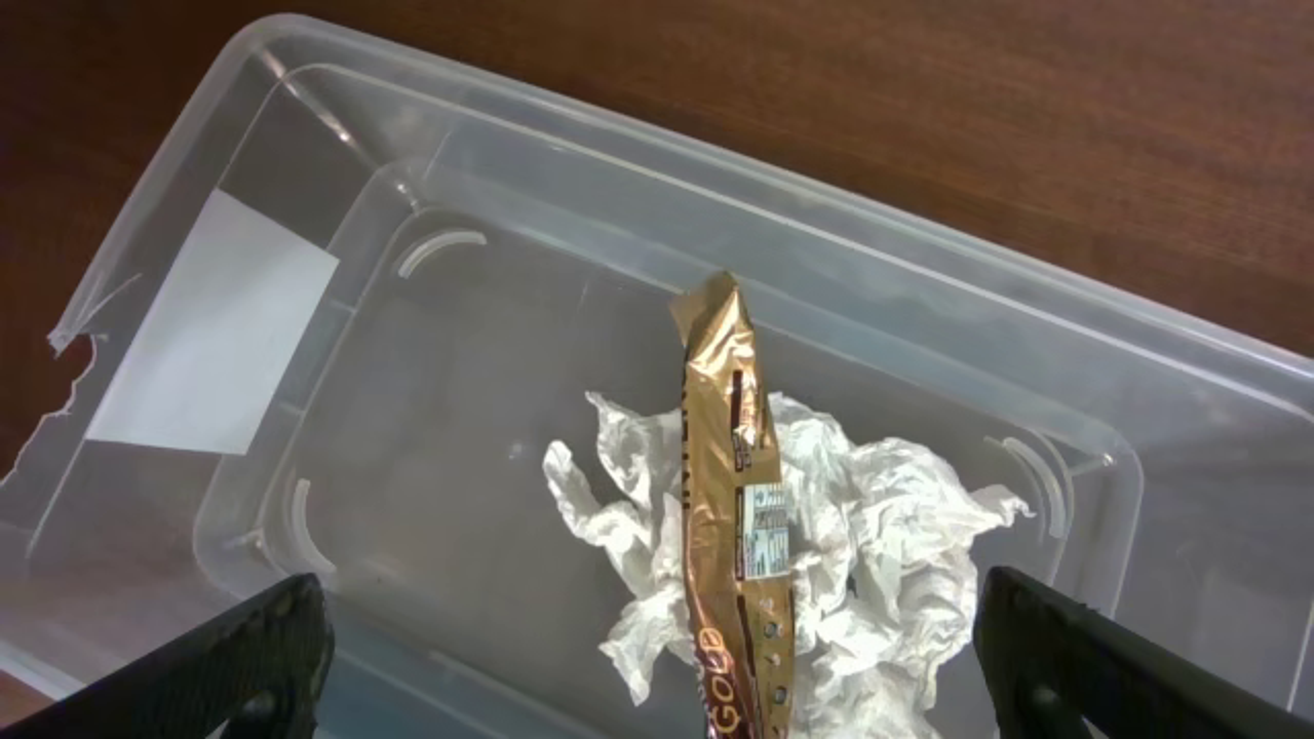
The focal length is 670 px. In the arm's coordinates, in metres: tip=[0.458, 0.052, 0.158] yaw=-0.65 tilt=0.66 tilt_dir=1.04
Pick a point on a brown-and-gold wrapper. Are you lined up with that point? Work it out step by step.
Brown-and-gold wrapper: at (736, 522)
Going straight down, the gripper lands at: (687, 553)
Gap right in the image ≈ 0.015 m
Gap up in the image ≈ 0.010 m
Image right, in the arm's axes = (cos(yaw), sin(yaw)) = (cos(-0.65), sin(-0.65)) = (0.796, -0.605)
Image up, in the arm's axes = (-sin(yaw), cos(yaw)) = (0.605, 0.796)
Move = gap right × image right + gap up × image up = 0.015 × (0.796, -0.605) + 0.010 × (0.605, 0.796) = (0.018, -0.001) m
Goal = tip + move = (0.458, 0.052) + (0.018, -0.001) = (0.476, 0.051) m
Length of the move = √(0.018² + (-0.001)²) = 0.018 m
Lined up (within 0.02 m)? 0.018 < 0.02, so yes
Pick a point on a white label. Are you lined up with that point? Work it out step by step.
White label: at (202, 368)
Going straight down, the gripper lands at: (687, 553)
Gap right in the image ≈ -0.158 m
Gap up in the image ≈ 0.058 m
Image right, in the arm's axes = (cos(yaw), sin(yaw)) = (cos(-0.65), sin(-0.65)) = (0.796, -0.605)
Image up, in the arm's axes = (-sin(yaw), cos(yaw)) = (0.605, 0.796)
Move = gap right × image right + gap up × image up = -0.158 × (0.796, -0.605) + 0.058 × (0.605, 0.796) = (-0.091, 0.142) m
Goal = tip + move = (0.458, 0.052) + (-0.091, 0.142) = (0.367, 0.194) m
Length of the move = √((-0.091)² + 0.142²) = 0.169 m
Lined up (within 0.02 m)? 0.169 ≥ 0.02, so no
